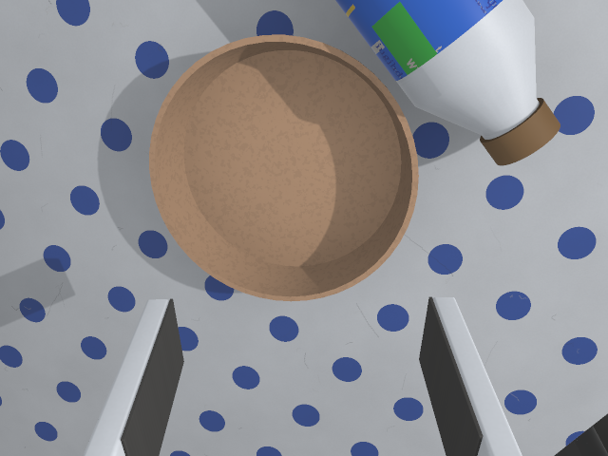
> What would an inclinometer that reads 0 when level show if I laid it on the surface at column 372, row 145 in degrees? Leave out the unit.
0
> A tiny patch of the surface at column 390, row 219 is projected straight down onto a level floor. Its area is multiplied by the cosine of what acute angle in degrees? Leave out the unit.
78
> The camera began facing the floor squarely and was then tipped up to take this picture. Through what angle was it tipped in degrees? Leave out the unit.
23
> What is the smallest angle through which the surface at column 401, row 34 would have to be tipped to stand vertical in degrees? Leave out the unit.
56
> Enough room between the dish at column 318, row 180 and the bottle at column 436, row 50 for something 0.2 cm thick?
yep
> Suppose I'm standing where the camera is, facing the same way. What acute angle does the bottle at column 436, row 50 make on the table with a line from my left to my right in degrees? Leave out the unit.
50
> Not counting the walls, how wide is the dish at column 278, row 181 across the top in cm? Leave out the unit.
12.6
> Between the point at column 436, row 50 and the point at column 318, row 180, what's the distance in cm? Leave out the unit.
9.9
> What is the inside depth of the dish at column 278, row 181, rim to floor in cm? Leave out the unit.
2.8
